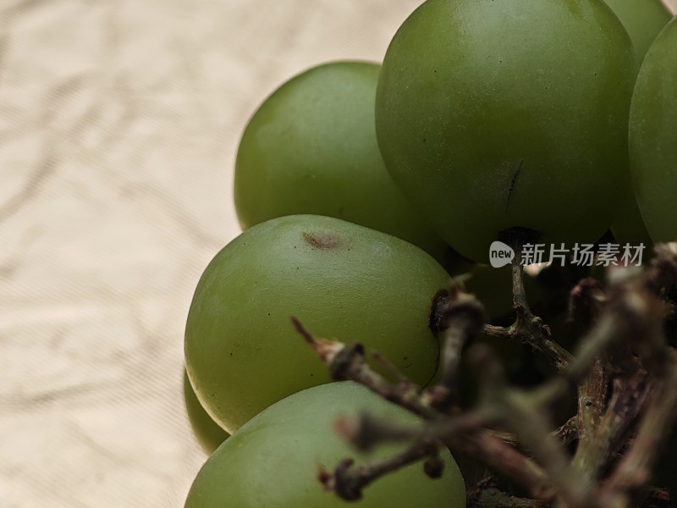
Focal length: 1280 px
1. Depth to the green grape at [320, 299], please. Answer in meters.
0.11 metres.
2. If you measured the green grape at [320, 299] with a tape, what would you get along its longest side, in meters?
0.02 metres.
